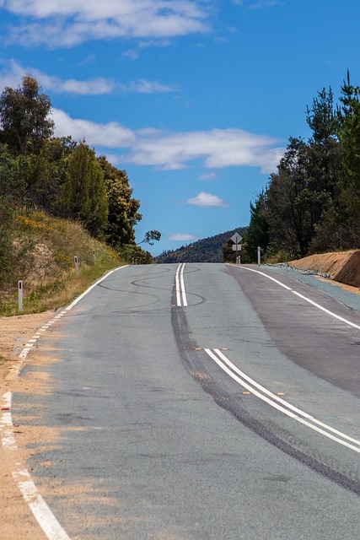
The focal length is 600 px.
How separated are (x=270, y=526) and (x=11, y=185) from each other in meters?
41.8

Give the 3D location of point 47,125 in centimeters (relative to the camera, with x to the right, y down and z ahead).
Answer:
(-1399, -1528, 6394)

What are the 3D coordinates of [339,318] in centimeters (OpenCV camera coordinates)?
(491, 149, 1864)

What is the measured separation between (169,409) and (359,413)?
2.66 meters

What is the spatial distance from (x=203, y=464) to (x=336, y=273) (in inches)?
941

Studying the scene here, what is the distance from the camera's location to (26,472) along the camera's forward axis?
554 centimetres

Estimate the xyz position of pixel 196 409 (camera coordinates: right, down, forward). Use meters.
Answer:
(0.23, 1.94, 8.40)

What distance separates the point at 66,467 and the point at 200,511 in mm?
1624

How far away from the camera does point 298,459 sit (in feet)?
20.4

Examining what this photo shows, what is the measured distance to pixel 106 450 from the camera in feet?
20.8

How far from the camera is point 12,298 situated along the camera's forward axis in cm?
2656

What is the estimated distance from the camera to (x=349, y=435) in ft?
23.8

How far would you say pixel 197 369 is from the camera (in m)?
11.6

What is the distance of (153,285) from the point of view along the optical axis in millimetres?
27078

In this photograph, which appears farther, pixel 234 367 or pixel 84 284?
pixel 84 284

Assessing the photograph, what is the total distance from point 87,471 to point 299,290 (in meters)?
20.3

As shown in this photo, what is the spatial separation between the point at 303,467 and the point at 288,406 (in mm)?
2860

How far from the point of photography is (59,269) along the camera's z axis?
32.3m

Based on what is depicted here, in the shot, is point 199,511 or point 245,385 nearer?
point 199,511

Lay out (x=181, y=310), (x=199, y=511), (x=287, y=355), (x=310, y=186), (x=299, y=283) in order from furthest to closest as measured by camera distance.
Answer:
(x=310, y=186), (x=299, y=283), (x=181, y=310), (x=287, y=355), (x=199, y=511)

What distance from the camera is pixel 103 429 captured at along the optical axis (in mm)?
7203

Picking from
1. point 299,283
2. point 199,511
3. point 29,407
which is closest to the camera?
point 199,511

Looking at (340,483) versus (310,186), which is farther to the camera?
(310,186)
